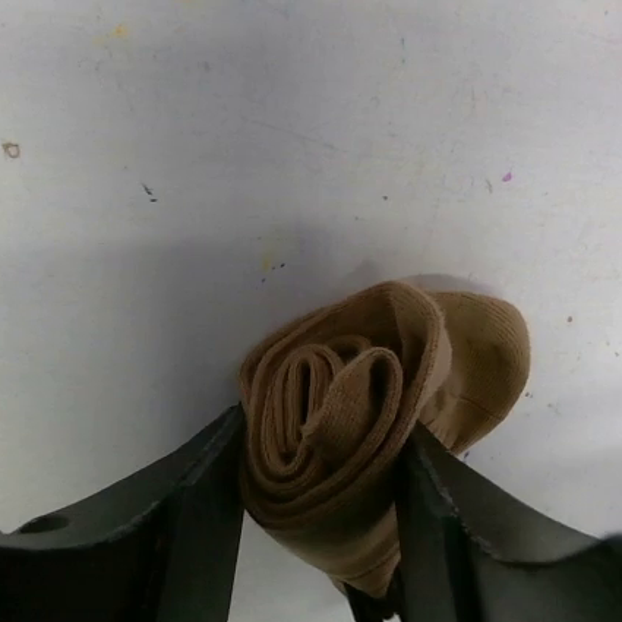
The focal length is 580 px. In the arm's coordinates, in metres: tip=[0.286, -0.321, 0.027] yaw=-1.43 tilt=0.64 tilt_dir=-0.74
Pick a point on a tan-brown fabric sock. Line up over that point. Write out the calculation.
Tan-brown fabric sock: pixel (338, 387)
Spot straight below the gripper: (321, 423)
Gap right in the image ≈ -0.005 m, after correcting for the viewing angle (in raw pixels, the point is right of the landing spot)
Gap up in the image ≈ 0.022 m
Image right, in the arm's axes = (cos(yaw), sin(yaw)) = (cos(-1.43), sin(-1.43)) = (0.140, -0.990)
Image up, in the arm's axes = (-sin(yaw), cos(yaw)) = (0.990, 0.140)
Move = gap right × image right + gap up × image up = -0.005 × (0.140, -0.990) + 0.022 × (0.990, 0.140) = (0.021, 0.008) m
Target = tip + move = (0.286, -0.321) + (0.021, 0.008) = (0.307, -0.313) m
Length of the move = √(0.021² + 0.008²) = 0.022 m
Lined up before the move (within 0.02 m)? 0.022 ≥ 0.02, so no
